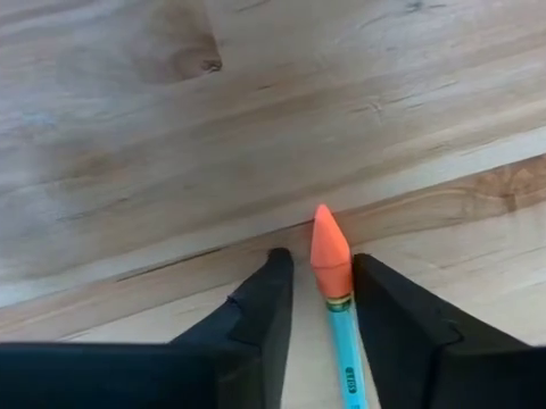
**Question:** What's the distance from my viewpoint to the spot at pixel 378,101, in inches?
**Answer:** Maybe 3.5 inches.

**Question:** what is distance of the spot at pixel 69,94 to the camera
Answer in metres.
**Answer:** I'd say 0.086 metres.

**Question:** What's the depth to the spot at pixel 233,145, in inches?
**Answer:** It's 3.6 inches away.

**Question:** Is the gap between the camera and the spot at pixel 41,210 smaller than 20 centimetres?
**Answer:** Yes.

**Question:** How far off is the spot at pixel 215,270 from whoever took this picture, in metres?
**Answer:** Approximately 0.103 metres.

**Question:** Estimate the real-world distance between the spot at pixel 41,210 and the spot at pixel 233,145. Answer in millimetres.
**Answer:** Around 51 millimetres.

